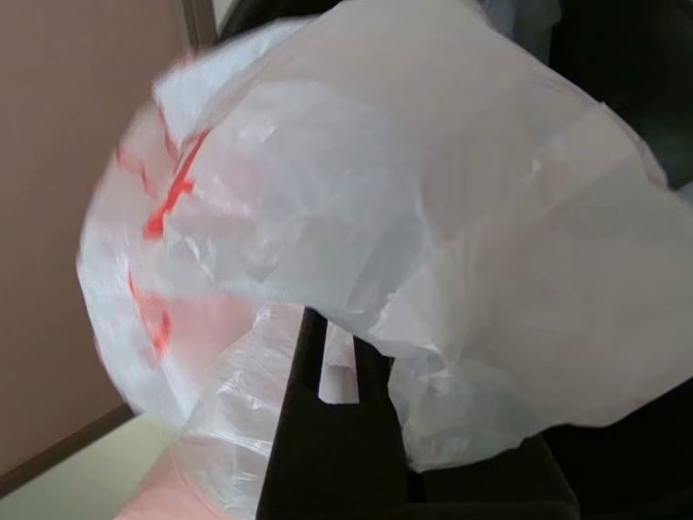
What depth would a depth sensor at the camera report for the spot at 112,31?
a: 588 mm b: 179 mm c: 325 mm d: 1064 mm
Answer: a: 588 mm
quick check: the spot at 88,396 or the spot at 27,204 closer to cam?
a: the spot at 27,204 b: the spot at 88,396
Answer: a: the spot at 27,204
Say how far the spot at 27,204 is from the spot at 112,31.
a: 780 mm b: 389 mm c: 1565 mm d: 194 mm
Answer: d: 194 mm
